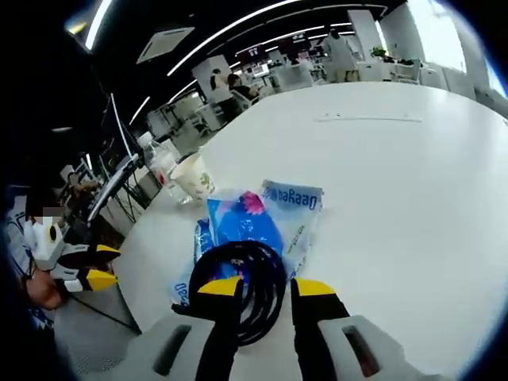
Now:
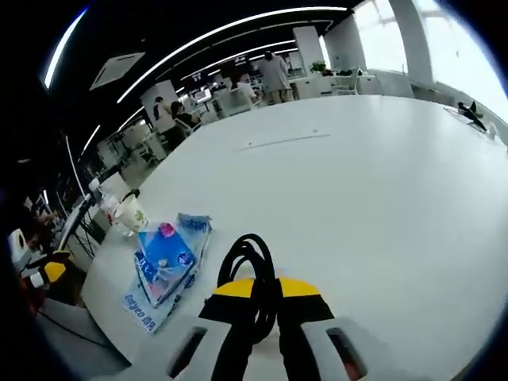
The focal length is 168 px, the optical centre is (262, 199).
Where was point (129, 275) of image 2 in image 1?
[182, 253]
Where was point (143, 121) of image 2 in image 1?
[196, 94]
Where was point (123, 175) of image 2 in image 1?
[174, 143]
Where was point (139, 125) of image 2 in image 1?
[191, 97]
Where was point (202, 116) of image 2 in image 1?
[260, 90]
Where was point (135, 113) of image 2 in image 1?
[187, 86]
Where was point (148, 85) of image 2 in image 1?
[200, 59]
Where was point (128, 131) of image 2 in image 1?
[179, 103]
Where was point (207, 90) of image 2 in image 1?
[264, 65]
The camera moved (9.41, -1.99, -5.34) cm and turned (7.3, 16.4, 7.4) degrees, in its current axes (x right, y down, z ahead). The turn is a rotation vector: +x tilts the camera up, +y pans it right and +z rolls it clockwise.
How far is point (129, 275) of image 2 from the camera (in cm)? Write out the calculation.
Match in image 1: (182, 253)
Lens distortion: too large to triangulate
Depth ≈ 23.3 cm
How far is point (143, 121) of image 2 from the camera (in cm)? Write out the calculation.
Match in image 1: (196, 94)
Lens distortion: too large to triangulate
Depth ≈ 350.8 cm
